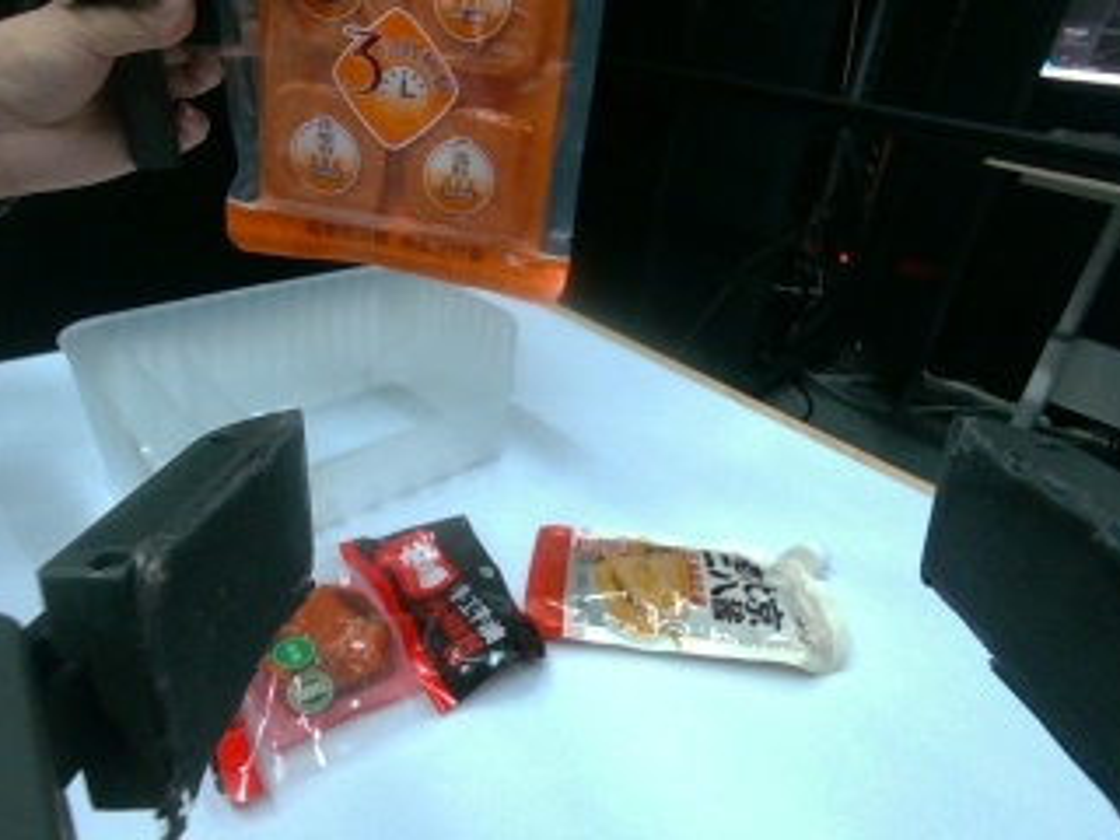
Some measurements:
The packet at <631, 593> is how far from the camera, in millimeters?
384 millimeters.

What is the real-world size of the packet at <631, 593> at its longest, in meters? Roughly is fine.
0.16 meters.

